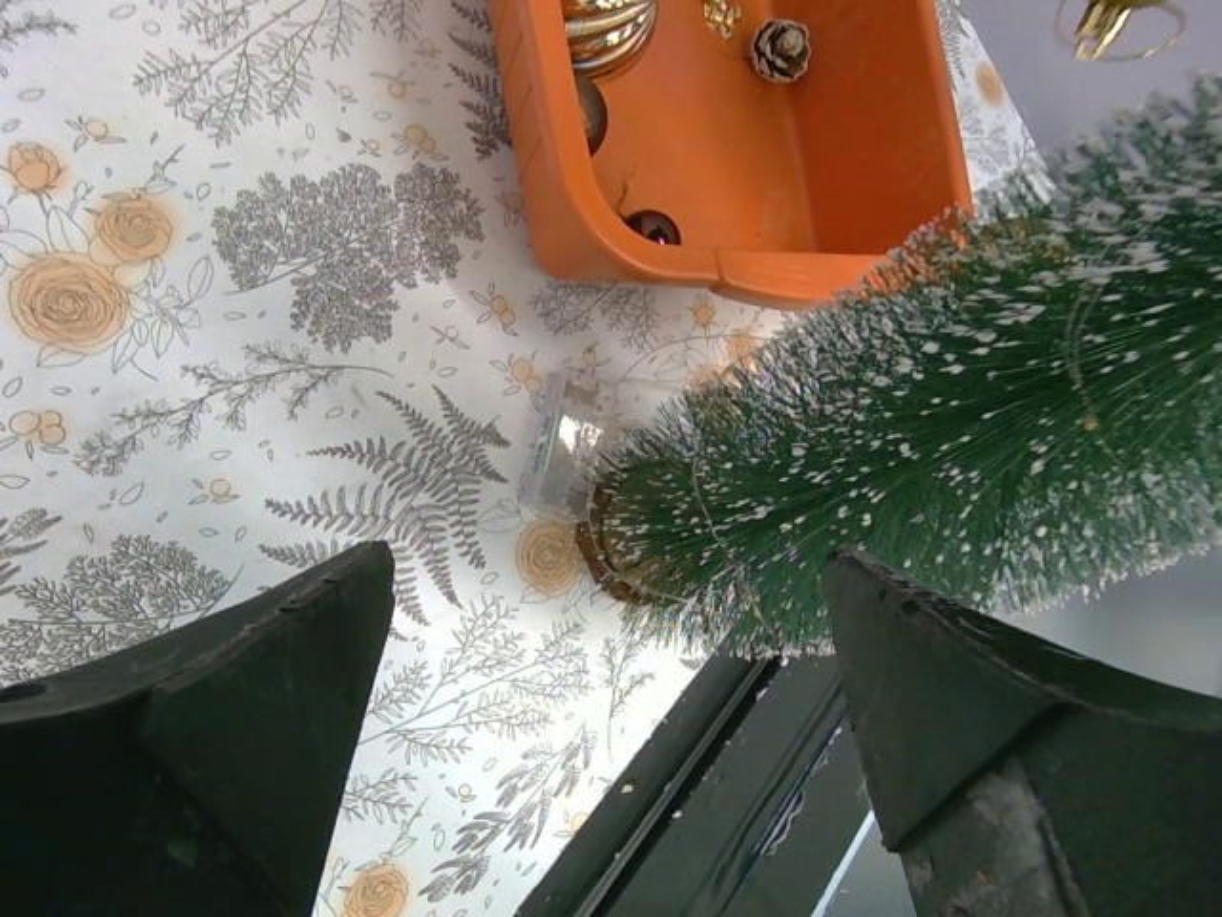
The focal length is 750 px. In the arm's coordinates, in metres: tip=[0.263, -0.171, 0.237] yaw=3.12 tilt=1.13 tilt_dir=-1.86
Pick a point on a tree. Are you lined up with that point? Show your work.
Tree: at (995, 419)
Where the gripper would land if it went straight down: (360, 585)
Error right in the image ≈ 0.080 m
Error up in the image ≈ 0.034 m
Image right, in the arm's axes = (cos(yaw), sin(yaw)) = (cos(3.12), sin(3.12)) = (-1.000, 0.022)
Image up, in the arm's axes = (-sin(yaw), cos(yaw)) = (-0.022, -1.000)
Move = error right × image right + error up × image up = 0.080 × (-1.000, 0.022) + 0.034 × (-0.022, -1.000) = (-0.081, -0.032) m
Target = tip + move = (0.263, -0.171) + (-0.081, -0.032) = (0.182, -0.203) m
Distance to move = √((-0.081)² + (-0.032)²) = 0.087 m
Lined up (within 0.02 m)? 0.087 ≥ 0.02, so no
